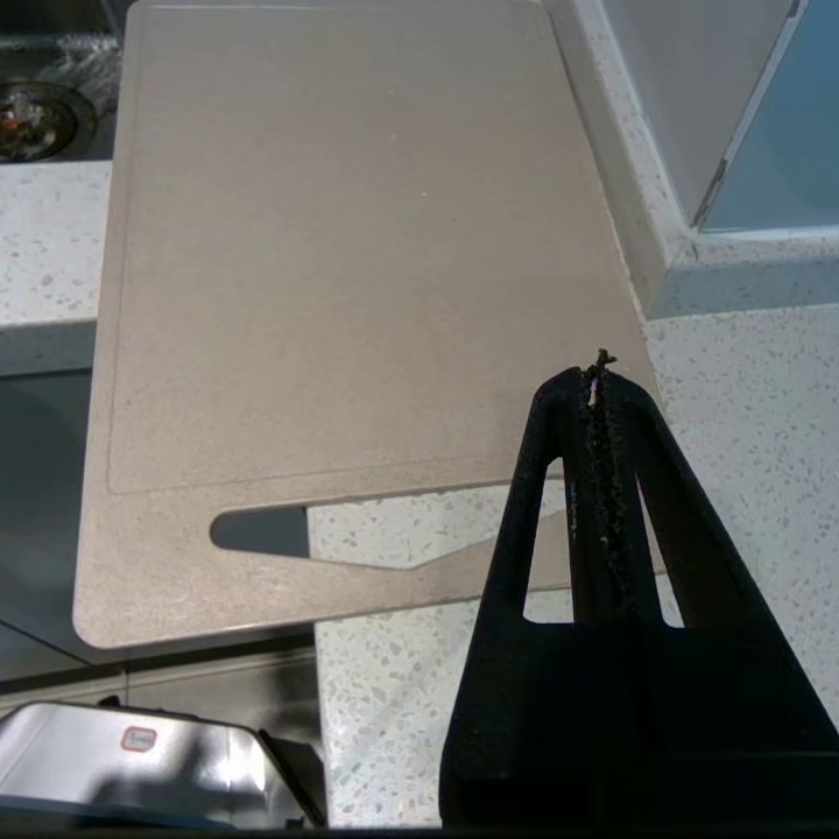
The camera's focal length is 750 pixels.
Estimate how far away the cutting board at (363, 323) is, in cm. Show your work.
Actual size ~ 24.5 cm
Opposite edges: (98, 323), (639, 323)
Size in the image = 639 - 98 = 541 px
Distance = focal length * actual size / size in the image = 750 * 24.5 / 541 = 34.0 cm
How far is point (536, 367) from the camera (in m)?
0.348
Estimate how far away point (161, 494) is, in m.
0.295
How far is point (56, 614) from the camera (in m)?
0.730
